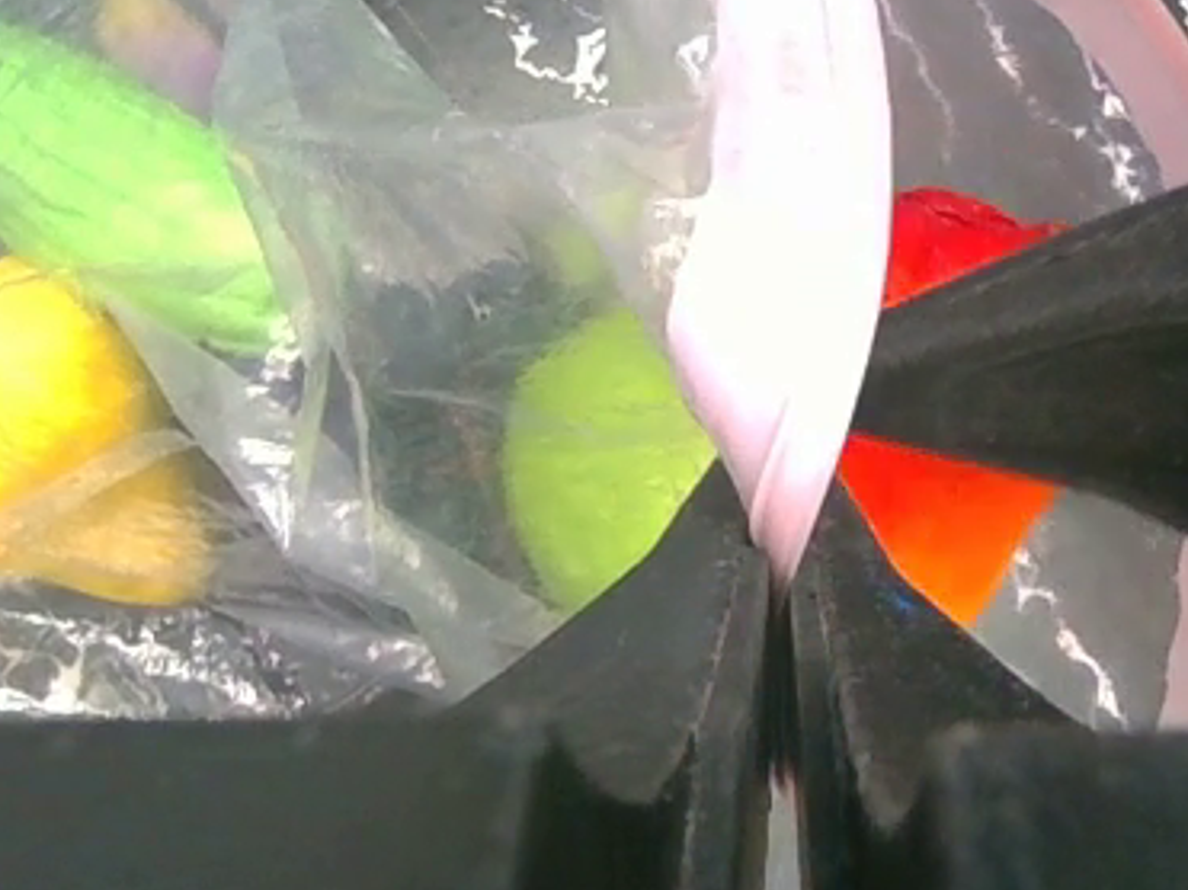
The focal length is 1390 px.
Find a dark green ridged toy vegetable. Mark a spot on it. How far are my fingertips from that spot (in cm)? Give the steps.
Where the fingertips would meet: at (775, 486), depth ~ 14.9 cm
Dark green ridged toy vegetable: at (62, 155), depth ~ 26.9 cm
Forward = object depth - fingertip depth = 26.9 - 14.9 = 12.0 cm
Right of the fingertips ~ -14.1 cm
Down from the fingertips ~ -5.0 cm
Distance = sqrt(forward**2 + right**2 + down**2) = sqrt(12.0**2 + (-14.1)**2 + (-5.0)**2) = 19.2 cm
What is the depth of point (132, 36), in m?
0.307
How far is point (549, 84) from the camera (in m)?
0.386
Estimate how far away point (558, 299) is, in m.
0.296
